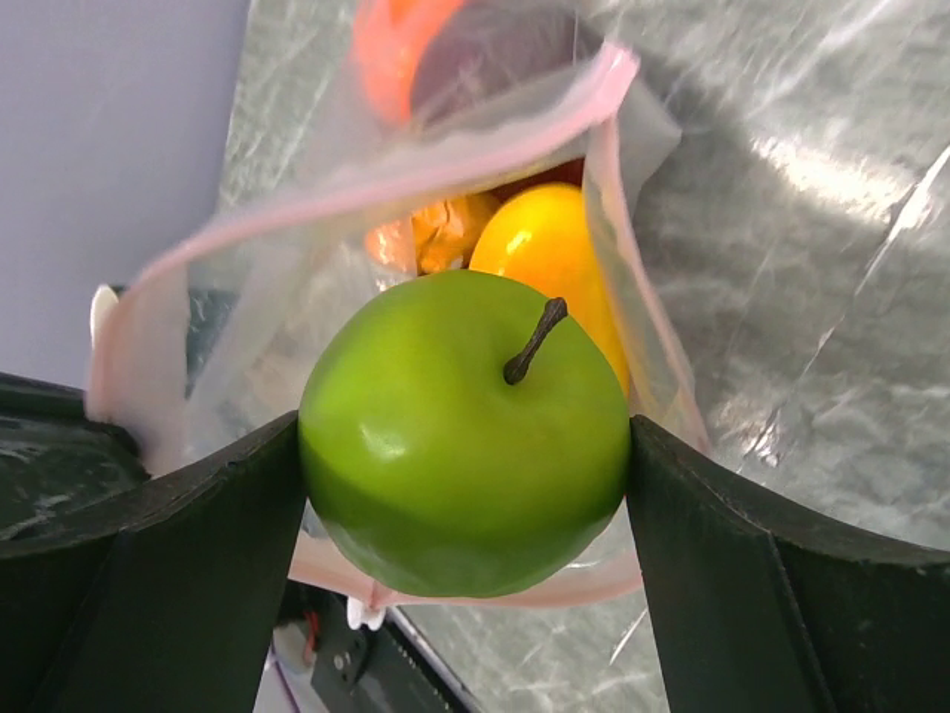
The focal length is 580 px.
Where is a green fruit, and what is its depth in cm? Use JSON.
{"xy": [460, 482], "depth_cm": 10.9}
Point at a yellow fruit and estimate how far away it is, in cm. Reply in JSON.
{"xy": [536, 241], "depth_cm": 19.4}
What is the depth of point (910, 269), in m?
0.213
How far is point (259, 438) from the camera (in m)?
0.122
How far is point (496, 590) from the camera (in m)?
0.122
